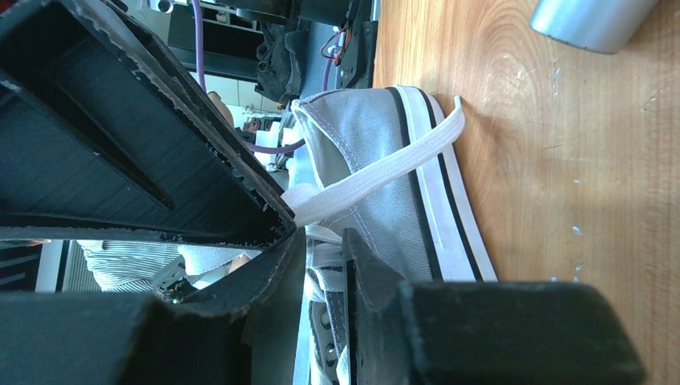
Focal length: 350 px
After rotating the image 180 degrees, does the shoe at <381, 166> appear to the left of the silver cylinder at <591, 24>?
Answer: no
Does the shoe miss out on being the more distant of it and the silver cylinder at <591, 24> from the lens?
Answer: no
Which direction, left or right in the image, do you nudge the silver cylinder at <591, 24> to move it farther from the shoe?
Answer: right
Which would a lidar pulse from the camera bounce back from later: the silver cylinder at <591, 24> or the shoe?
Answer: the shoe
